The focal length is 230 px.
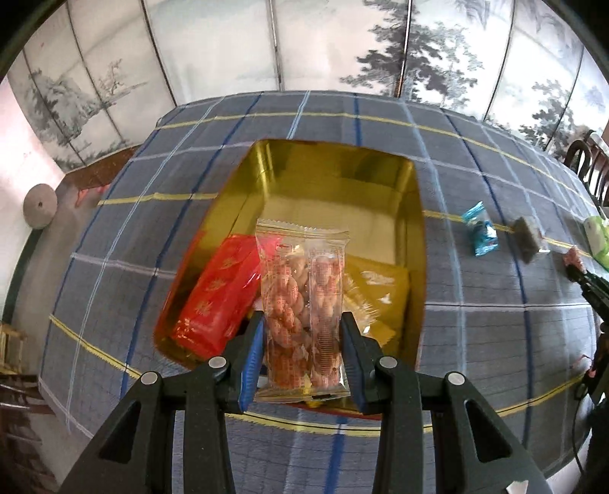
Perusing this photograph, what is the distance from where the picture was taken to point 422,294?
143mm

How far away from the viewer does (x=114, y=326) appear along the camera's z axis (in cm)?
18.7

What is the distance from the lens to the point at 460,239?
0.717 feet

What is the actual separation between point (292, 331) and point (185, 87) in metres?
1.138

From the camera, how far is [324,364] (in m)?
0.100

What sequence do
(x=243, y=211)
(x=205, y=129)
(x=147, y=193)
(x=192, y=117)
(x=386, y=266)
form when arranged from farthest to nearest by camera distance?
(x=192, y=117) → (x=205, y=129) → (x=147, y=193) → (x=243, y=211) → (x=386, y=266)

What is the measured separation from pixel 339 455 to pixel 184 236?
260 mm

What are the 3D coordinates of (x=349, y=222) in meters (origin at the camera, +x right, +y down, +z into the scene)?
(0.047, -0.036, 0.235)

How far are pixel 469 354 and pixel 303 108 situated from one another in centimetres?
45.0

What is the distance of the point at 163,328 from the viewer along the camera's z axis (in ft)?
0.469

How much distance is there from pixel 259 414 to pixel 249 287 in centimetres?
10.2

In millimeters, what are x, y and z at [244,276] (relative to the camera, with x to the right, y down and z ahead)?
(-41, 13, 158)

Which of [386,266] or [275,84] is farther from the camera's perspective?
[275,84]

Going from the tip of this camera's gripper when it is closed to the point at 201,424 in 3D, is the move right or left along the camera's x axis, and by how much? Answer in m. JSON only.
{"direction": "left", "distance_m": 0.028}

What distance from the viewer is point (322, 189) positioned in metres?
0.258

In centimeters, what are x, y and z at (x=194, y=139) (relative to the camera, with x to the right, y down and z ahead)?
(-19.4, -21.1, 34.5)

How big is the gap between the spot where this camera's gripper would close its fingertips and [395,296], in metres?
0.085

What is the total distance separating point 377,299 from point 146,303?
0.724ft

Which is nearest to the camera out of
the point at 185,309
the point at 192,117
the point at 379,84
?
the point at 185,309

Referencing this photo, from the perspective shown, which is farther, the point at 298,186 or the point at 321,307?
the point at 298,186

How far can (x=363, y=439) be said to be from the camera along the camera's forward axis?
13.6 cm

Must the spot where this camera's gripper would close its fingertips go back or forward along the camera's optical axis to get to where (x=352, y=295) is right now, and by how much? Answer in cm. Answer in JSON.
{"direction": "forward", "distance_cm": 3.2}

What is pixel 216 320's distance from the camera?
0.463ft

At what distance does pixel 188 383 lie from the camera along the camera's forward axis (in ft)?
0.207

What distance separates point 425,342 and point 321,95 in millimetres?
477

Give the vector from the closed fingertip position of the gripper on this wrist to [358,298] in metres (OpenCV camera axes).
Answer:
(0.040, -0.006, 0.033)
